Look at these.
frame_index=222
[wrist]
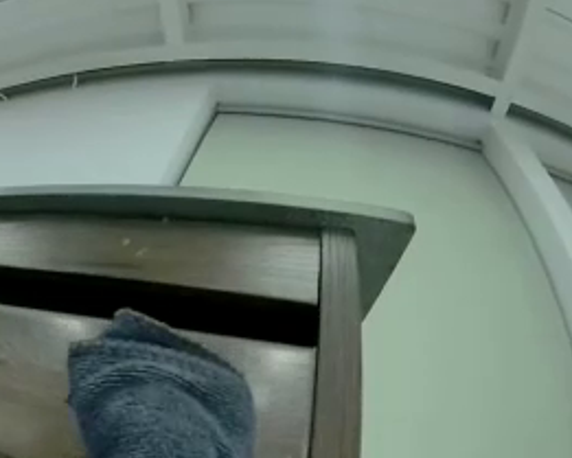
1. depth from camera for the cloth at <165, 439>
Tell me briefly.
That's 2.9 inches.
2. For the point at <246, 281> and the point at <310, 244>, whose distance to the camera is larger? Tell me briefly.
The point at <310, 244> is more distant.
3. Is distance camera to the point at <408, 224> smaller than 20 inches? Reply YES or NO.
YES
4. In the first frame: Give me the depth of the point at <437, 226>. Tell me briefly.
Somewhere near 51.4 inches.
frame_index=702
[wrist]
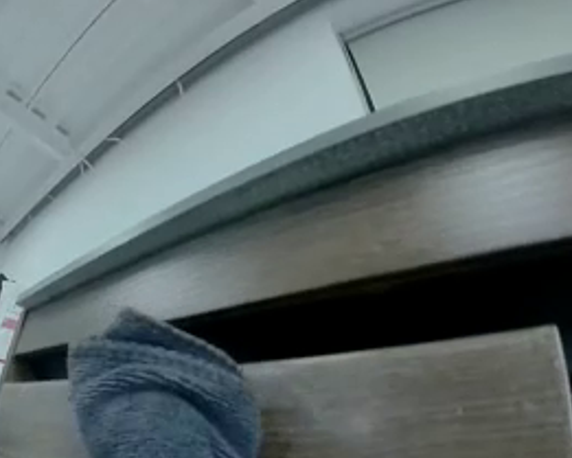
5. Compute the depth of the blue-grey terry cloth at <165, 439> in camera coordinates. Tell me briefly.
It's roughly 2.7 inches from the lens.
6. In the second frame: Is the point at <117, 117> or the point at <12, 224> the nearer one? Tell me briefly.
Looks like the point at <117, 117>.
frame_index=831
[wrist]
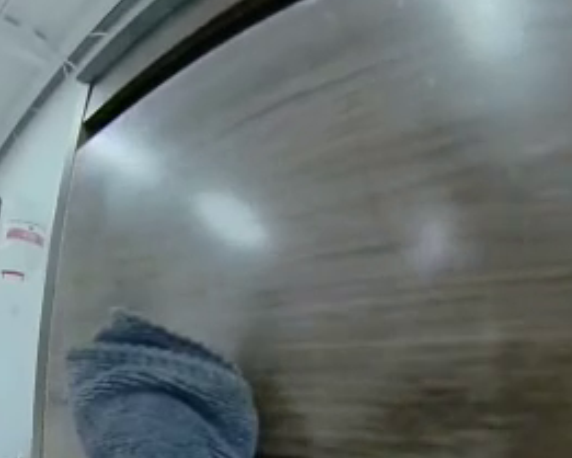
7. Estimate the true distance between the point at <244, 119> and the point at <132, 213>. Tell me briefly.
I'd say 2.8 inches.
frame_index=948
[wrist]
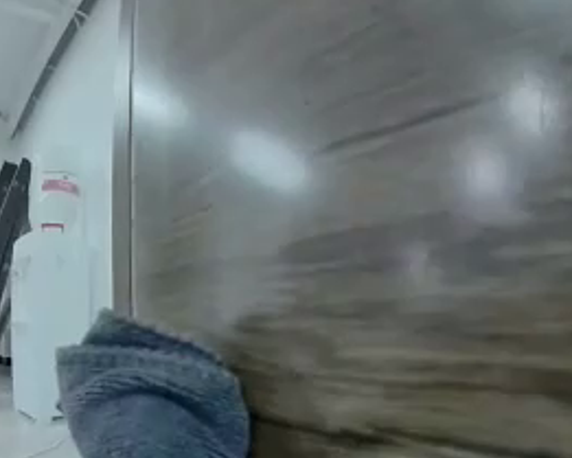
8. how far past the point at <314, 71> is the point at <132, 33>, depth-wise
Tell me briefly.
It's 2.9 inches deeper.
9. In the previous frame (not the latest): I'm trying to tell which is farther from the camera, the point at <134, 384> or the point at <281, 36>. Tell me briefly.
It would be the point at <281, 36>.
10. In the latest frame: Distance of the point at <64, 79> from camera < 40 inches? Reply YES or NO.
NO
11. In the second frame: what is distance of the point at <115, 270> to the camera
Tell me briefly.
7.7 inches.
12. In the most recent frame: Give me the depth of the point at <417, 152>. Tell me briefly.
Estimated at 3.0 inches.
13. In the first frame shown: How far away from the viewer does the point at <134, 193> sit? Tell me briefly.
It's about 7.3 inches away.
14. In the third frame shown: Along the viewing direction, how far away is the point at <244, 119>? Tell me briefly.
It's 5.5 inches away.
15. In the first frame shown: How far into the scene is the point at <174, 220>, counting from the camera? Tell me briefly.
7.1 inches from the camera.
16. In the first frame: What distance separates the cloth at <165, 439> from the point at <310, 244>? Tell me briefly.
~4.8 inches
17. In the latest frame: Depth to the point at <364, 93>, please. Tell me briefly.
Roughly 3.4 inches.
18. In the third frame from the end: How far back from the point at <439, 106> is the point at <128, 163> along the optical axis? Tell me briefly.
By about 69.8 inches.
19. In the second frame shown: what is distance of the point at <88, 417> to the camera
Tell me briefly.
Approximately 2.7 inches.
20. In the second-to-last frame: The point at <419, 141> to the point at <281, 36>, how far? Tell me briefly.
3.4 inches
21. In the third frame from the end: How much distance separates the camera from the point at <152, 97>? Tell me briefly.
It's about 80.7 inches away.
